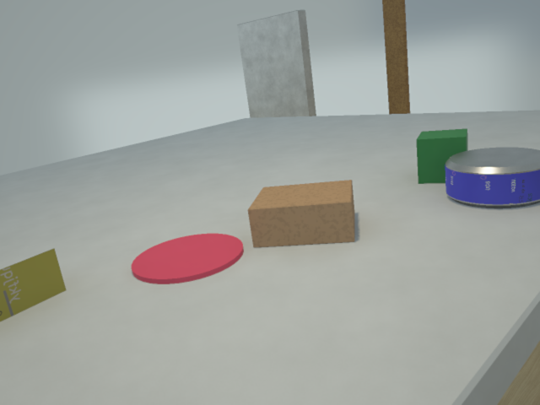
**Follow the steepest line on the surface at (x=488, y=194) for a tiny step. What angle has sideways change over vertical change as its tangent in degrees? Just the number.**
0

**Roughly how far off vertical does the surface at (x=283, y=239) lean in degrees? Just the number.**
0

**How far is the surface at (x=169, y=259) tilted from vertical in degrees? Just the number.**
90

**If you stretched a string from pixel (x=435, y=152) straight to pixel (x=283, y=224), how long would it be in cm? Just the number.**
20

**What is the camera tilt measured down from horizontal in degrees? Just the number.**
16

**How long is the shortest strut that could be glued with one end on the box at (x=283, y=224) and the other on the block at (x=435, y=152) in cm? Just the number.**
11

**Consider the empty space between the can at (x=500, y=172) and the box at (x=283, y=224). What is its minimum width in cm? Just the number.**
9

